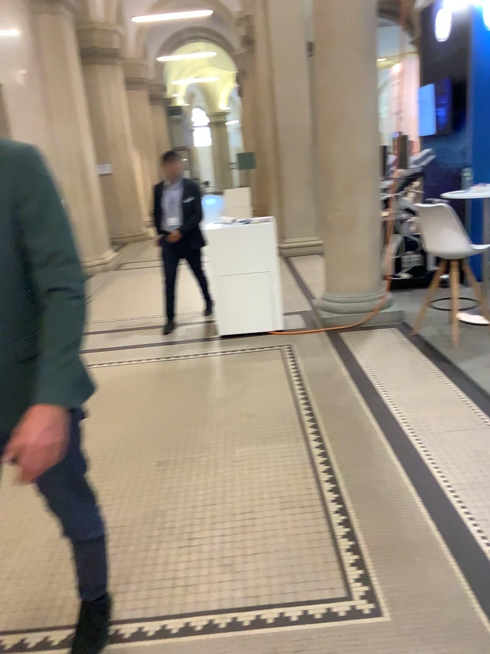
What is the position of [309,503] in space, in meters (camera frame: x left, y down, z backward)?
(-0.28, 0.79, -2.42)

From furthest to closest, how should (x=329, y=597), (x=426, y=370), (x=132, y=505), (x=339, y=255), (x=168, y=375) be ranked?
(x=339, y=255) → (x=168, y=375) → (x=426, y=370) → (x=132, y=505) → (x=329, y=597)

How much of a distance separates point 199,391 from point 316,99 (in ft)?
8.67

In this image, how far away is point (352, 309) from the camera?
16.3ft

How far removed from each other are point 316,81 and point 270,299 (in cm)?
186

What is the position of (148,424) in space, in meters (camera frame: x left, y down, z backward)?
(0.60, 0.61, -3.34)

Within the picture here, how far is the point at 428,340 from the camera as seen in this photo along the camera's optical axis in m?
4.32

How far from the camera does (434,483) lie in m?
2.46

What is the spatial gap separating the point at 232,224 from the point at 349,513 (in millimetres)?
2962

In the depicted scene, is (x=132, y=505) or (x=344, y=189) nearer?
(x=132, y=505)

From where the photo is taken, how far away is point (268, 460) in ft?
9.24

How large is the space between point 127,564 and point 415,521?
3.86 ft

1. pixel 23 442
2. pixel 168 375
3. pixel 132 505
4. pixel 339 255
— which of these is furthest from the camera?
pixel 339 255

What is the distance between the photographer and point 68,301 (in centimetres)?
128

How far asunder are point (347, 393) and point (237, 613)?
186 centimetres

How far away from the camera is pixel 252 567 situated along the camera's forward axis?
2.07m

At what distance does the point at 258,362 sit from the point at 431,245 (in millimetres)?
1591

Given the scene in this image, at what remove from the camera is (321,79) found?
4.47 m

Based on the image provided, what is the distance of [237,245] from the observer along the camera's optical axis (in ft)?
15.4

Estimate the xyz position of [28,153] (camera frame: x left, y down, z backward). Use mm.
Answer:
(533, -420, -1328)

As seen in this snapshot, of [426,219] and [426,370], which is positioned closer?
[426,370]

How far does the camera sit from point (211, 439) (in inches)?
121
